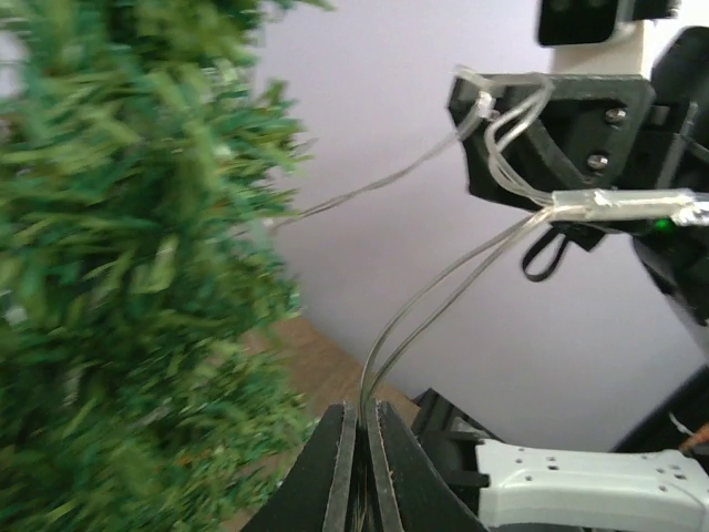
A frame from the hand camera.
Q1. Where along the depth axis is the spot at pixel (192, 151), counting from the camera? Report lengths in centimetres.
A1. 9.9

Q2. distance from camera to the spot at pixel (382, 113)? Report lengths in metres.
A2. 0.684

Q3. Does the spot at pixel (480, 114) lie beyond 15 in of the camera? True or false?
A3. false

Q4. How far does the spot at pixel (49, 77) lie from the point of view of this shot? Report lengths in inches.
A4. 3.6

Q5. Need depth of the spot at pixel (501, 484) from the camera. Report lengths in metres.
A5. 0.373

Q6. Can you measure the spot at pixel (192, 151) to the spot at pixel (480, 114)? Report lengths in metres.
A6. 0.124

